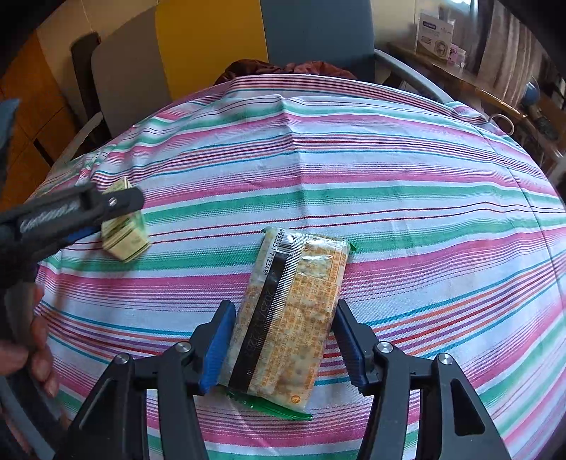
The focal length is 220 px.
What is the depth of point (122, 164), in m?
0.21
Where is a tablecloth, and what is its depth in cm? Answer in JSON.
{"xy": [389, 176], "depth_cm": 16.5}
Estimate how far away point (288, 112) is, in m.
0.21
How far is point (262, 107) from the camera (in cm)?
22.2
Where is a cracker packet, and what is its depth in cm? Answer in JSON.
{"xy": [293, 301], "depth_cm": 11.2}
